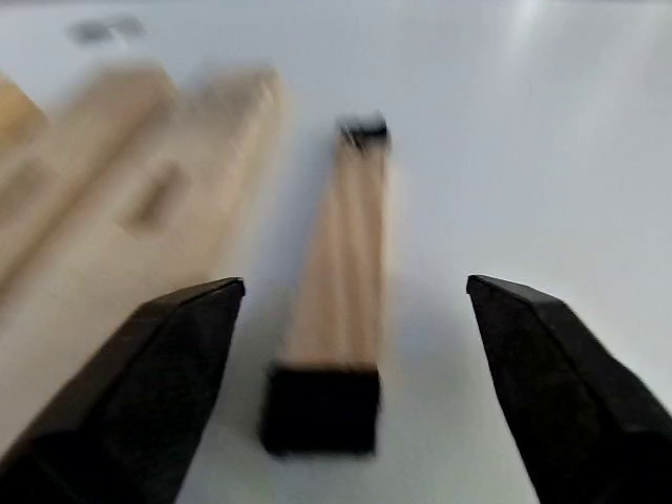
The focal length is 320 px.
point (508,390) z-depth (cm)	7.4
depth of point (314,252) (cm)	11.5
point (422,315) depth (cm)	10.5
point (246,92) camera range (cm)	15.3
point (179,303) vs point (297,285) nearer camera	point (179,303)
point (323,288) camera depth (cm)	10.7
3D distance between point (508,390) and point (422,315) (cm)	3.6
